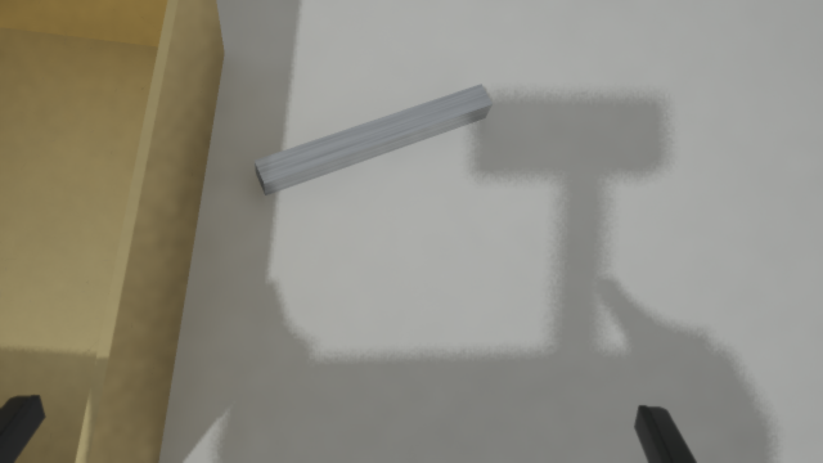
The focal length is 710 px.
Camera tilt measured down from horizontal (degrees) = 68 deg
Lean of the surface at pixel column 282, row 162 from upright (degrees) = 90 deg
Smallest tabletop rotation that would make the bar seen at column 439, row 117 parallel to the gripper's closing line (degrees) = 26 deg
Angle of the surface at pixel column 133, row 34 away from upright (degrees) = 0 deg
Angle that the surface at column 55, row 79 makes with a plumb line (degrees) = 90 deg
